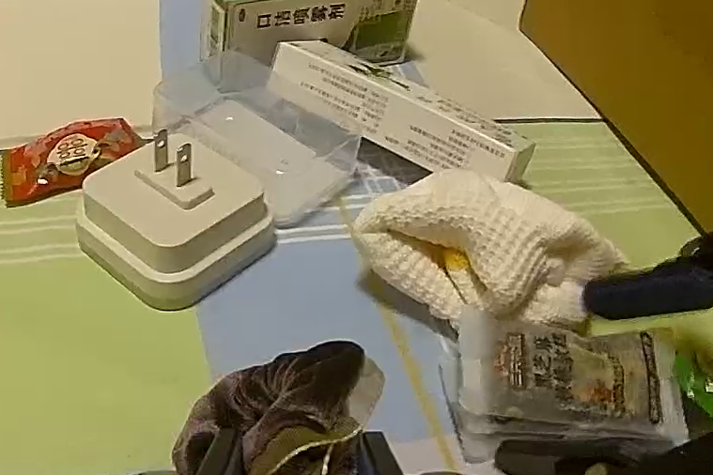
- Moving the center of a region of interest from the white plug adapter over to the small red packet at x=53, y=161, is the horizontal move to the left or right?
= left
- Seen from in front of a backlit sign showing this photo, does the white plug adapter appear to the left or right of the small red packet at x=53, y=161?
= right
